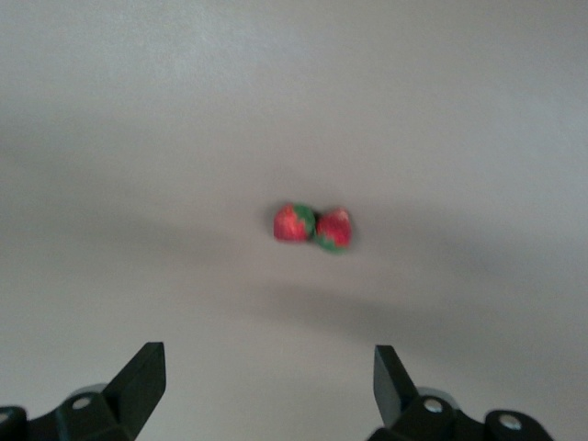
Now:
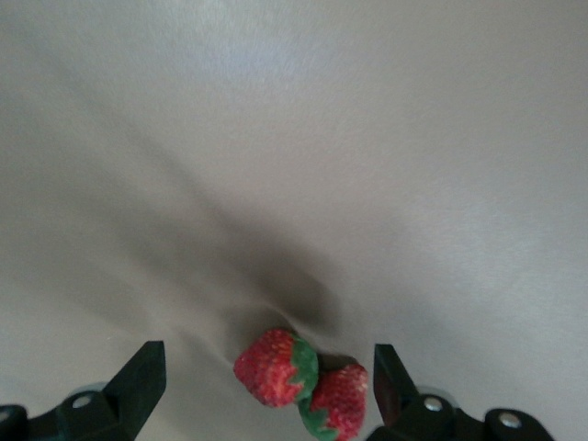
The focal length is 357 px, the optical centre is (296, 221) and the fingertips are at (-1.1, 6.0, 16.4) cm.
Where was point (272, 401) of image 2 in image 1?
[293, 237]
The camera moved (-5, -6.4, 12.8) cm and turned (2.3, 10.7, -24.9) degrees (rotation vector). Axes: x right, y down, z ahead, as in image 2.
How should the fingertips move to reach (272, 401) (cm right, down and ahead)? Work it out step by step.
In image 1: (293, 237)
Lens distortion: small
Corrected for the turn = (293, 237) rotated by (-2.3, -10.7, 24.9) degrees = (218, 234)
Parallax in y = 234 − 401 = -167 px
Pixels from centre = 234 − 221 = 13 px
Depth = (focal length × move down − pixels from centre × move ahead) ÷ parallax = (357 × (-6.4) − 13 × 12.8) ÷ (-167) = (-2284.8 − 166.4) ÷ (-167) = -2451.2 ÷ (-167) = 14.7 cm
Right of the camera = (x − centre x) × depth ÷ focal length = (272 − 296) × 14.7 ÷ 357 = -1.0 cm
Down from the camera = (y − centre y) × depth ÷ focal length = (401 − 221) × 14.7 ÷ 357 = 7.4 cm
Offset = (right, down, depth) − fingertips = (-1.0, 7.4, 14.7) − (-1.1, 6.0, 16.4) = (0.1, 1.4, -1.7) cm
Between the fingers? maybe
